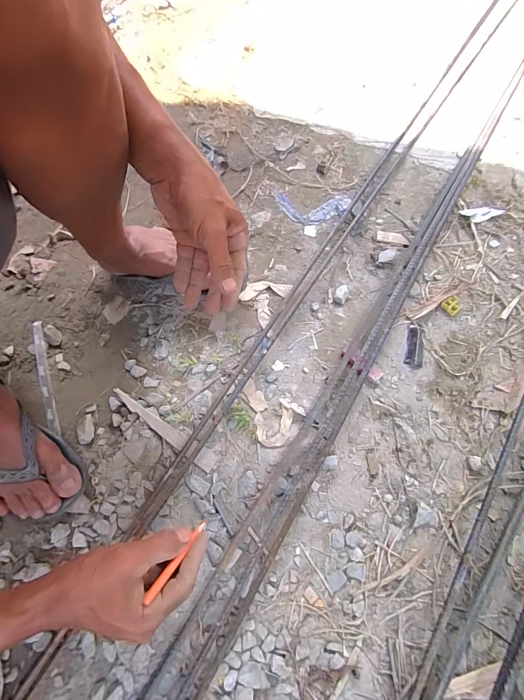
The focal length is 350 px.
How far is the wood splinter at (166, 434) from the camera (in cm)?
50.6
